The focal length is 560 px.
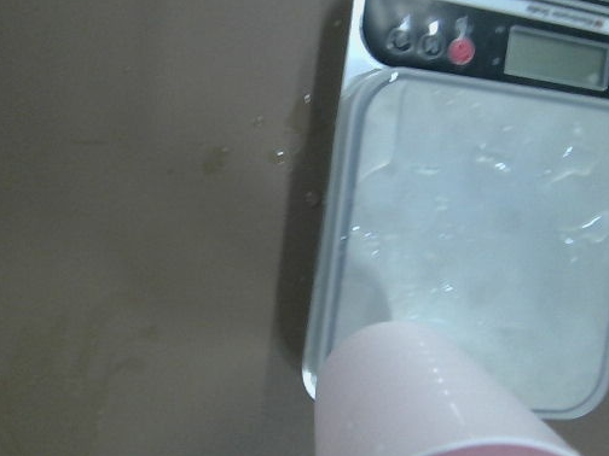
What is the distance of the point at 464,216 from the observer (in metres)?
0.244

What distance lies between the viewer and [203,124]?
0.836ft

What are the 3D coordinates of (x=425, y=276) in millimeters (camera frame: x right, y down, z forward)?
(52, 21, 243)

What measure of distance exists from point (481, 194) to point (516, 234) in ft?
0.081

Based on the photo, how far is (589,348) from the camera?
267 mm

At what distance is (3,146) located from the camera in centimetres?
23.7

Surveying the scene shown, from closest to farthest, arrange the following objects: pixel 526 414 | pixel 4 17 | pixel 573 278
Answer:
pixel 526 414 → pixel 4 17 → pixel 573 278

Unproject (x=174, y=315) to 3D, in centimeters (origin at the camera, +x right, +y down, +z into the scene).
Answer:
(-6.0, 4.1, 26.0)

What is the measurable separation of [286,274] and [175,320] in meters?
0.056

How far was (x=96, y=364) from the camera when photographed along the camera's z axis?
0.832 ft

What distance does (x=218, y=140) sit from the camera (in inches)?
10.11

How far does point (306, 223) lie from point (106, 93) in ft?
0.354

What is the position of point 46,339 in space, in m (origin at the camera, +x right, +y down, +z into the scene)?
(-0.116, 0.050, 0.248)

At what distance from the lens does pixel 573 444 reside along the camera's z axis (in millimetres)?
314

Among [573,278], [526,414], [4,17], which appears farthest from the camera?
[573,278]

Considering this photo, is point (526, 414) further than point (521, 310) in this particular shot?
No

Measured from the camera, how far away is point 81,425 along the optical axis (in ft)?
0.836

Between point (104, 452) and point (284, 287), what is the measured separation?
0.371 feet

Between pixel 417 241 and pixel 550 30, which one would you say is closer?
pixel 417 241

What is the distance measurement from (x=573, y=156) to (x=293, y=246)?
133 mm

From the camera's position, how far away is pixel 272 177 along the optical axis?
0.264 m

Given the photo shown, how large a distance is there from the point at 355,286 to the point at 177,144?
0.102 metres

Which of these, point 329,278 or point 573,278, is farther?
point 573,278
